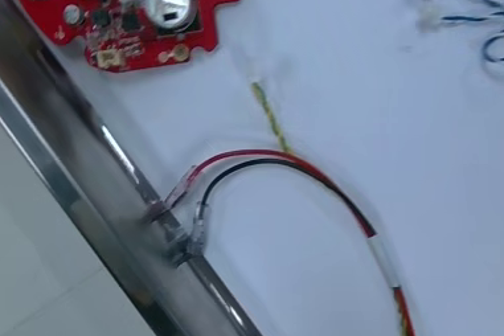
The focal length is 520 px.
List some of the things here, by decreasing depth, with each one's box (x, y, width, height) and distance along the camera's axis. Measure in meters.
1. metal connector: [188, 204, 18, 53], 0.223 m
2. metal connector: [165, 165, 31, 44], 0.218 m

